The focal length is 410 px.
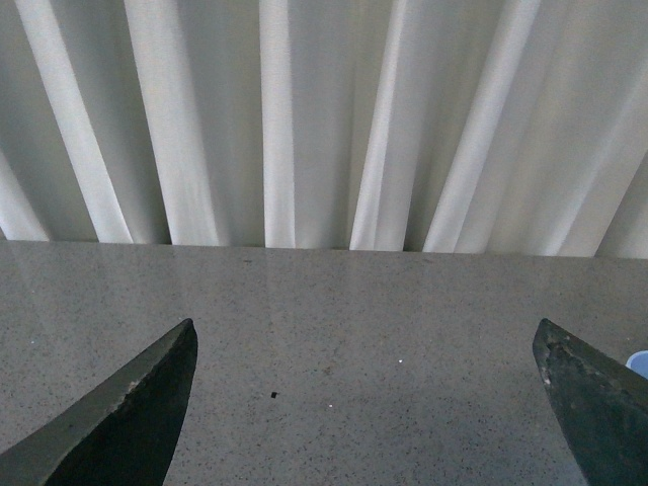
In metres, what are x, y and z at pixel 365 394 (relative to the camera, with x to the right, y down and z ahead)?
(0.043, 0.150, 0.415)

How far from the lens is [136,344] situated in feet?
1.527

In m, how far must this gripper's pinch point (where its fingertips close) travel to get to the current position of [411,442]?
0.318

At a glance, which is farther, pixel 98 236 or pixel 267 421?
pixel 98 236

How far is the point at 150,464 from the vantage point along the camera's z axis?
0.078 meters

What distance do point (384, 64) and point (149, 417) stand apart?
1.573 ft

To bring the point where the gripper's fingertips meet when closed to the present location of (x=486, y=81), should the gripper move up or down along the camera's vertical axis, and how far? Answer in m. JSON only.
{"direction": "up", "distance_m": 0.223}

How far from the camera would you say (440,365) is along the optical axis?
1.479 ft

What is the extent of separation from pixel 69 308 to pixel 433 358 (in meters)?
0.461

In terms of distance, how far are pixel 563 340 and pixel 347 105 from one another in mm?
505

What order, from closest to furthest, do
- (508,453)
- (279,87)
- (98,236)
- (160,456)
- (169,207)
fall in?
(160,456)
(508,453)
(279,87)
(169,207)
(98,236)

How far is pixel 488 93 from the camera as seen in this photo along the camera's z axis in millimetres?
488

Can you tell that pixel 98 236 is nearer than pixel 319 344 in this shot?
No

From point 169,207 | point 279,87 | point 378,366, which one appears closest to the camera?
point 378,366

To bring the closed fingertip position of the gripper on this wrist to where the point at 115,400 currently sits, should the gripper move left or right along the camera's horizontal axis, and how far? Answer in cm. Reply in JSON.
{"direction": "left", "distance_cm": 4.5}

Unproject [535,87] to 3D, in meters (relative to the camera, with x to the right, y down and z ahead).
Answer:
(0.266, -0.203, 0.503)

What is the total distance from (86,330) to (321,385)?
0.963 feet

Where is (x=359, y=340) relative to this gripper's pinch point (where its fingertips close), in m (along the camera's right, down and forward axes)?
(0.035, 0.088, 0.379)

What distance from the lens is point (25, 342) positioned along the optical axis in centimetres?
46.5

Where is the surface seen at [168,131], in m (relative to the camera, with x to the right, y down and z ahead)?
(-0.206, -0.157, 0.535)

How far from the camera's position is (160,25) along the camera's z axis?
17.92 inches

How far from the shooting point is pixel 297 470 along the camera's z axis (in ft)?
1.136

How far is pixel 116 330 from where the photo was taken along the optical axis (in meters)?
0.485

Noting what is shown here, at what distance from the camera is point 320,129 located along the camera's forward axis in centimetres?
54.8

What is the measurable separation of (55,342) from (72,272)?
15.3 cm

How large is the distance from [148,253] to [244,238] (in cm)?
15.2

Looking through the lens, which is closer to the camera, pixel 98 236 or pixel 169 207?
pixel 169 207
